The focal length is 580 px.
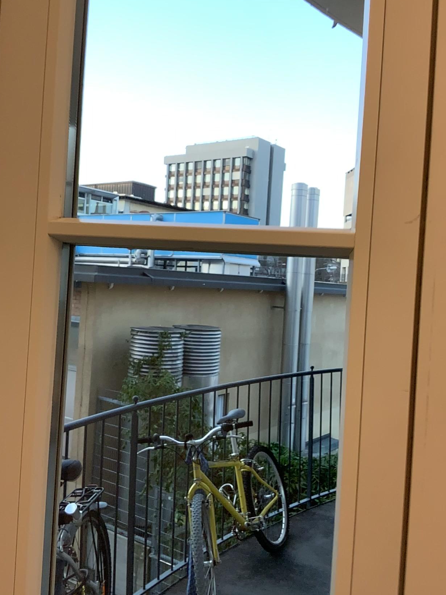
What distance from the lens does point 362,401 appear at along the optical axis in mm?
608

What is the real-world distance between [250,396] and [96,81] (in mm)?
1878

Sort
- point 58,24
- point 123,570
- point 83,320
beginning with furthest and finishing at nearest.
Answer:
1. point 123,570
2. point 83,320
3. point 58,24

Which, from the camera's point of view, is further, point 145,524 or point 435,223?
point 145,524

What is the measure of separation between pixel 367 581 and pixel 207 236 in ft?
1.31

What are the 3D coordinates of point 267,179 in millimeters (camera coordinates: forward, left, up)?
(3251, -250, 666)

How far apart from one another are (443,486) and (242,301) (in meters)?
2.27

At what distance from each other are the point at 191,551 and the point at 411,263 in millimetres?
2099

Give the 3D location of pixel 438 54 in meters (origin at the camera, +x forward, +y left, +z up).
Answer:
(0.59, -0.22, 0.25)

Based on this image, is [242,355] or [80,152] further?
[242,355]

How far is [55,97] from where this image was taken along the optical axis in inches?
27.8

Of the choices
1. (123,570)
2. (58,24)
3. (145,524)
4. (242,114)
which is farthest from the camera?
(242,114)

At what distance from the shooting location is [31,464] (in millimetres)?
718

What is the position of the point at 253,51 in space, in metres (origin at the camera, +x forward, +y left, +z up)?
(2.75, -0.15, 1.18)

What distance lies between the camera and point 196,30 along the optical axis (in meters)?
2.03

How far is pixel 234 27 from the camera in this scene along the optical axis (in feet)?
8.05

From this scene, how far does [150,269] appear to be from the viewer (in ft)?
5.90

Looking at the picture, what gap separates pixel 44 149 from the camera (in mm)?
708

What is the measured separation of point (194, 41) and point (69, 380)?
4.64 ft

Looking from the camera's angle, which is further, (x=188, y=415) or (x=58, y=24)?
(x=188, y=415)

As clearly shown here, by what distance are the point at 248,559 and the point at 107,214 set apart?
2.52 m

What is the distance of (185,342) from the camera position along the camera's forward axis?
215cm

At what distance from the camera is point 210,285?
2.39 metres
